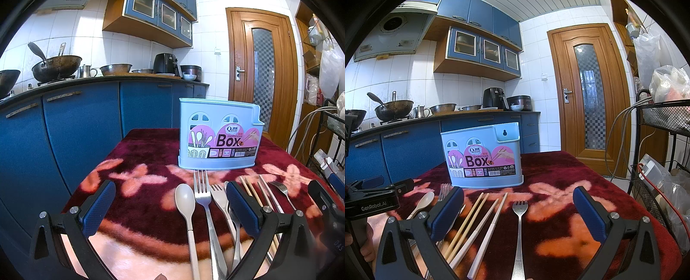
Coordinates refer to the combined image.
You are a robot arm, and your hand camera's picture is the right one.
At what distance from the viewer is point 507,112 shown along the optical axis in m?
1.137

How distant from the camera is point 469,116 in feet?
2.771

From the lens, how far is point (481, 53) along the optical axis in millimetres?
1053

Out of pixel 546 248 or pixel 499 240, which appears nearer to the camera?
pixel 546 248

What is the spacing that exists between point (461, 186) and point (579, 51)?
1755mm

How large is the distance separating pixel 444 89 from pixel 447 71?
0.197m

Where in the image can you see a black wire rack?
(662, 150)

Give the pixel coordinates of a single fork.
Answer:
(519, 217)

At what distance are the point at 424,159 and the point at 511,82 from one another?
5.305 ft

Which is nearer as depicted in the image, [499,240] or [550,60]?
[499,240]

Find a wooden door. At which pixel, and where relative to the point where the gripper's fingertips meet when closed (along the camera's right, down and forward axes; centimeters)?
(588, 95), offset (79.8, -65.5, 111.5)

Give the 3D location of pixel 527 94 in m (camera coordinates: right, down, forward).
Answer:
(0.135, -0.748, 1.671)

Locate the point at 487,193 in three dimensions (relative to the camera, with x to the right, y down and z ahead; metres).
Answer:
(-0.060, 0.085, 0.244)

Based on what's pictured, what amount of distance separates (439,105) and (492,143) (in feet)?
2.569

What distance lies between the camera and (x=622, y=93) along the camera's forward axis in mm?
996

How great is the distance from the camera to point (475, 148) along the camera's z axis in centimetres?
27.4

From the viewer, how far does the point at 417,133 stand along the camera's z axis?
22.24 inches

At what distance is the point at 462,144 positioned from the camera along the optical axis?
279 mm

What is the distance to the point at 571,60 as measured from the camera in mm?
1221

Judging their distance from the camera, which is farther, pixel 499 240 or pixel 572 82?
pixel 572 82
